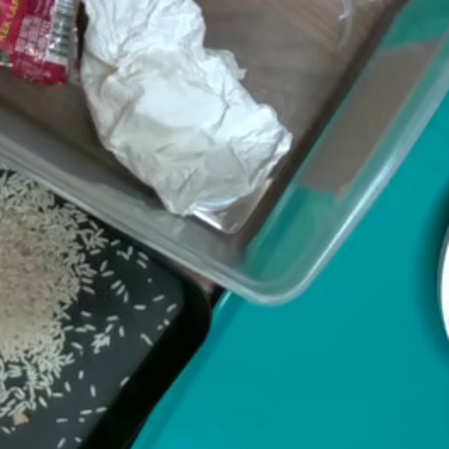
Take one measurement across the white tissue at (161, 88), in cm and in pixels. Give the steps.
Real size ≈ 6.4 cm
Opposite edges: (100, 133), (212, 51)
Size in the image = sqrt((212 - 100)^2 + (133 - 51)^2) = 139 px
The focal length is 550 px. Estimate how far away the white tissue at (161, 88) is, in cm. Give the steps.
Distance = focal length * real size / size in the image = 550 * 6.4 / 139 = 25.3 cm
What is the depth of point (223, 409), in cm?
34.1
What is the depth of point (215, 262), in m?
0.228
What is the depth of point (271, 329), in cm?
33.3
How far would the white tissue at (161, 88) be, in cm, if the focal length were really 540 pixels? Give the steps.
Distance = focal length * real size / size in the image = 540 * 6.4 / 139 = 24.9 cm
